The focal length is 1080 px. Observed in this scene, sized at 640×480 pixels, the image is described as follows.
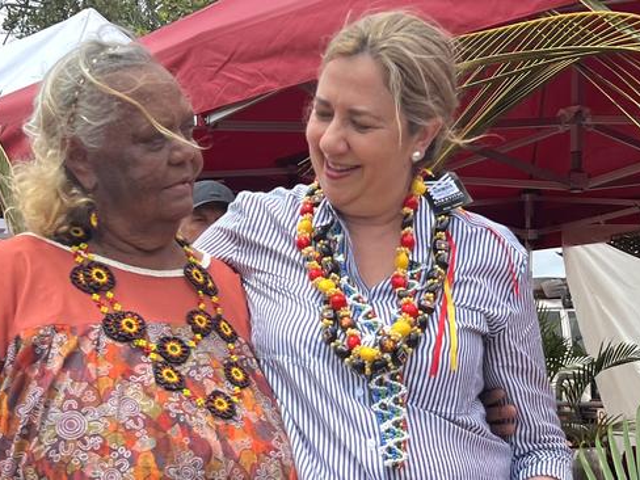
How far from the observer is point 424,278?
6.99 ft

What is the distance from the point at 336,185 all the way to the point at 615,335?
30.8ft

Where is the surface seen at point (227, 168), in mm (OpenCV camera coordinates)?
(-585, -452, 6793)

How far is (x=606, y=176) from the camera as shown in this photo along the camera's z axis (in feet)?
22.6

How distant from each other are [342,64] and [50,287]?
69 cm

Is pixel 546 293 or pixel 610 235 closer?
pixel 610 235

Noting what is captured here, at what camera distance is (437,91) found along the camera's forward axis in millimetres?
2109

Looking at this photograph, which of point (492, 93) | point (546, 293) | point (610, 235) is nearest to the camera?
point (492, 93)

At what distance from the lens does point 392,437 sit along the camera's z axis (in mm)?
1978

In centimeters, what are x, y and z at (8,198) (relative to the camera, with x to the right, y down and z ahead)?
(-128, -17, 437)

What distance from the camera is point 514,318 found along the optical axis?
7.10 feet

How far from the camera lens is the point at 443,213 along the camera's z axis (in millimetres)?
2235

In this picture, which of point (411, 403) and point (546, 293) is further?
point (546, 293)

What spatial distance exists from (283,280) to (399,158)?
13.2 inches

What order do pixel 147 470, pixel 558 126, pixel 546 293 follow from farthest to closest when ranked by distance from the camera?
pixel 546 293 > pixel 558 126 > pixel 147 470

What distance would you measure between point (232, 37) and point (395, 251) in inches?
99.5

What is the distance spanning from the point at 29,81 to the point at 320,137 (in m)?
6.20

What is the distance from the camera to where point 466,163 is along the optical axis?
6491mm

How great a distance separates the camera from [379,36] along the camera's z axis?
206cm

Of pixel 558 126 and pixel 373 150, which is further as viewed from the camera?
pixel 558 126

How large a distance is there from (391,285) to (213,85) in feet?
8.61

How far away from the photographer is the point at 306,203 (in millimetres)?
2235

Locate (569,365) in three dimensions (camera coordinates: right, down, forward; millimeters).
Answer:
(1835, 921, 7981)
